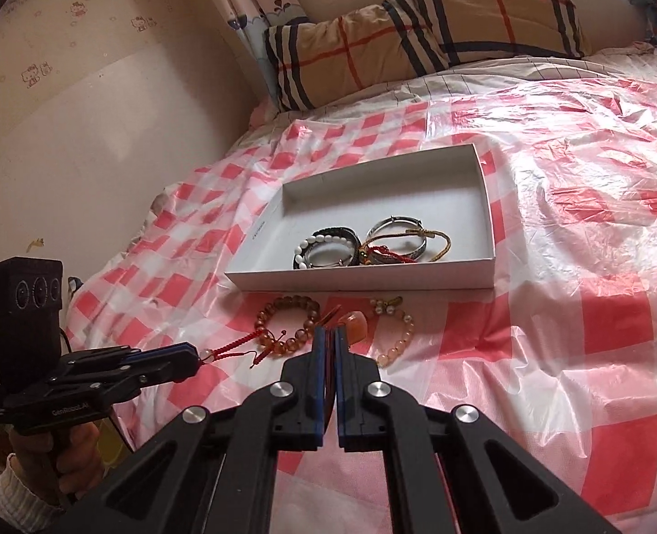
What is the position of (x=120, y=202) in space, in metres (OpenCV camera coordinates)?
(-0.705, -0.217, 0.735)

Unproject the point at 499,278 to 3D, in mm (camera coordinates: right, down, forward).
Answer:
(137, 9, 193)

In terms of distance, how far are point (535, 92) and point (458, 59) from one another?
1.338 feet

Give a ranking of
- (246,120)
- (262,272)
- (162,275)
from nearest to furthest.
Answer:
(262,272) → (162,275) → (246,120)

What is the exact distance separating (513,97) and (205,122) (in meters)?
1.109

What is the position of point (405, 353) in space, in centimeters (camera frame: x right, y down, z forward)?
(5.7, 6.4, 19.5)

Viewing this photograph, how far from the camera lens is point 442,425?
68mm

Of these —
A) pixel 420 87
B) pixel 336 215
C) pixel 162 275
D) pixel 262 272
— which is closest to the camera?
pixel 262 272

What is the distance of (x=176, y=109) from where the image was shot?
86.7 centimetres

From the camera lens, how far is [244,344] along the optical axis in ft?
0.860

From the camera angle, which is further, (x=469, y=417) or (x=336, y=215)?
(x=336, y=215)

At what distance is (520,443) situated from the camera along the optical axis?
0.098 metres

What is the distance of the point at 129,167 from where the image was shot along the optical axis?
747mm

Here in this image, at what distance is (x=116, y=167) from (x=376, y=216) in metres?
0.910

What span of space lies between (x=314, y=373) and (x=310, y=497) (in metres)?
0.098

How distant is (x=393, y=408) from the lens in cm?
6.9

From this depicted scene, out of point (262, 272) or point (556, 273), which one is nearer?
point (556, 273)

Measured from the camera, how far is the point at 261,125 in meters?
1.002

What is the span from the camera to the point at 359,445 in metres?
0.064

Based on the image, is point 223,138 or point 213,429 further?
point 223,138

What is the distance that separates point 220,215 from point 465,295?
1.634 feet

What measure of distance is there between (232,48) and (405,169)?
1.330 meters

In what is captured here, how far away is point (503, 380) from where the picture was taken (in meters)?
0.135
